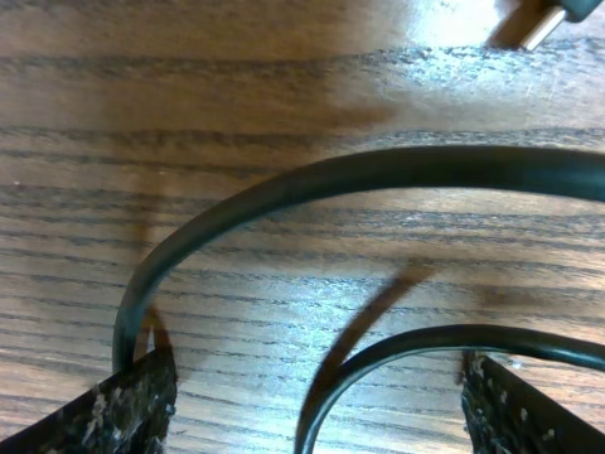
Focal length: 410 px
Q1. Given 38 millimetres, is pixel (124, 324) nearer the camera than that? Yes or no?
A1. no

Q2. In this picture, how far from the camera is pixel (301, 188)? Reply in plain English.
A2. The distance between the camera and pixel (301, 188) comes out to 71 millimetres.

Q3. How far is pixel (100, 366) away from pixel (124, 324)? Reply in plain English.
A3. The real-world distance between pixel (100, 366) and pixel (124, 324) is approximately 17 millimetres.

